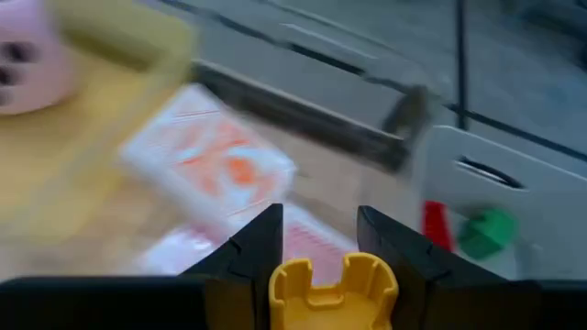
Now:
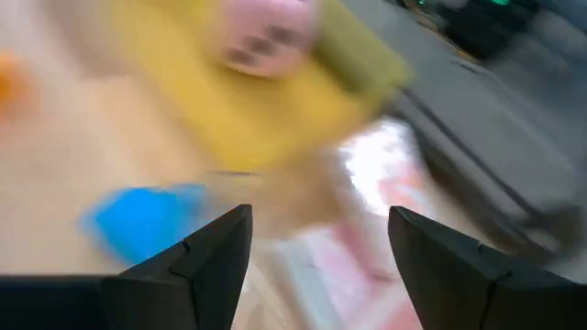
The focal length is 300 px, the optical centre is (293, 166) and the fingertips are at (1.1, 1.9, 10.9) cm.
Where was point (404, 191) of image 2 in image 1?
[237, 153]
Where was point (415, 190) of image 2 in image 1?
[254, 147]
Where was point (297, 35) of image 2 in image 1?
[33, 43]
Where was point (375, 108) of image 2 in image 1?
[182, 76]
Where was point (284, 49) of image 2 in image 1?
[31, 66]
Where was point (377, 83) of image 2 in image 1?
[174, 53]
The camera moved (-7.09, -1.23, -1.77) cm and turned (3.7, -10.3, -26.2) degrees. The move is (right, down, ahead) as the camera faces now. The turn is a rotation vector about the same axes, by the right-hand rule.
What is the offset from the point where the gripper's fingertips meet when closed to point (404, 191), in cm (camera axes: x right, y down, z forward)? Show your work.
In image 1: (237, 153)
Lens distortion: small
With the camera's turn undone = (237, 153) rotated by (-3.7, 10.3, 26.2) degrees = (297, 161)
Disparity in x = 297 - 404 = -107 px
Pixels from centre = 297 - 293 = 4 px
Depth = (focal length · move right - pixels from centre · move ahead) / disparity = (300 · (-7.09) - 4 · (-1.77)) / (-107) = (-2127 - (-7.08)) / (-107) = -2119.92 / (-107) = 19.8 cm
Right of the camera = (x - centre x) · depth / focal length = (404 - 293) · 19.8 / 300 = 7.3 cm
Down from the camera = (y - centre y) · depth / focal length = (191 - 166) · 19.8 / 300 = 1.6 cm
Offset = (right, down, depth) - fingertips = (7.3, 1.6, 19.8) - (1.1, 1.9, 10.9) = (6.2, -0.3, 8.9) cm
Between the fingers? no
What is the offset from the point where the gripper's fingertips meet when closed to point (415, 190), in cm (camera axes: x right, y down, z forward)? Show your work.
In image 1: (254, 147)
Lens distortion: small
With the camera's turn undone = (254, 147) rotated by (-3.7, 10.3, 26.2) degrees = (314, 163)
Disparity in x = 314 - 415 = -101 px
Pixels from centre = 314 - 293 = 21 px
Depth = (focal length · move right - pixels from centre · move ahead) / disparity = (300 · (-7.09) - 21 · (-1.77)) / (-101) = (-2127 - (-37.17)) / (-101) = -2089.83 / (-101) = 20.7 cm
Right of the camera = (x - centre x) · depth / focal length = (415 - 293) · 20.7 / 300 = 8.4 cm
Down from the camera = (y - centre y) · depth / focal length = (190 - 166) · 20.7 / 300 = 1.7 cm
Offset = (right, down, depth) - fingertips = (8.4, 1.7, 20.7) - (1.1, 1.9, 10.9) = (7.3, -0.2, 9.8) cm
Between the fingers? no
